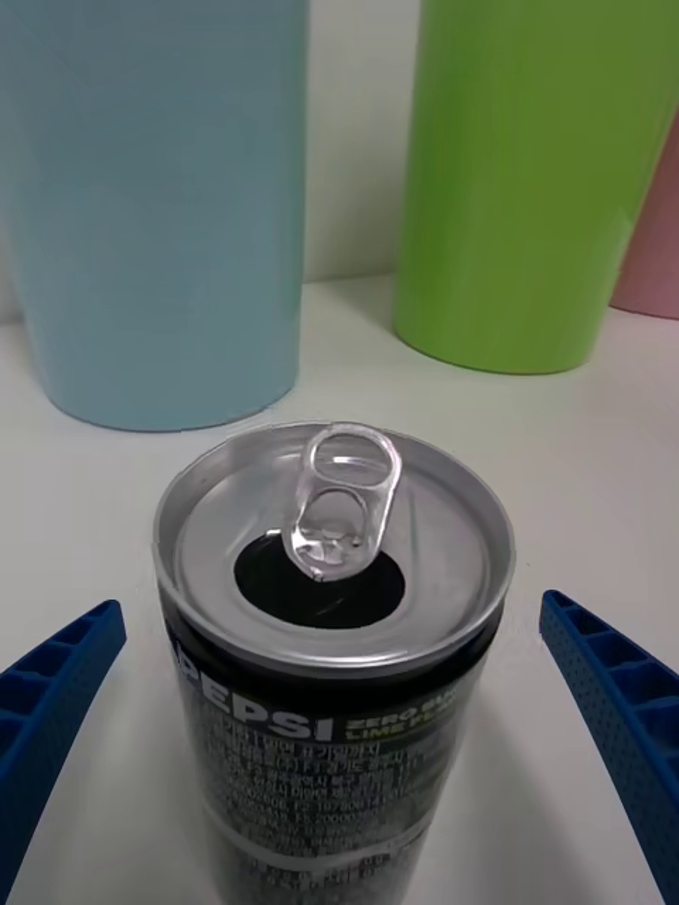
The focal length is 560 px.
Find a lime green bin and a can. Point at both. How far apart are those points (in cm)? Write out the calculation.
Lime green bin: pixel (531, 161), depth ≈ 29.7 cm
Can: pixel (303, 711), depth ≈ 6.6 cm
Gap across the image ≈ 21.8 cm
Depth gap = 29.7 - 6.6 = 23.1 cm
Distance = sqrt(gap across the image^2 + depth gap^2) = sqrt(21.8^2 + 23.1^2) = 31.8 cm
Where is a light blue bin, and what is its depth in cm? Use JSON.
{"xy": [152, 202], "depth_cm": 22.6}
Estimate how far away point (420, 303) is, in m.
0.377
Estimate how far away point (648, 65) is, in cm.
27.2
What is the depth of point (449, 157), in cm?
31.9
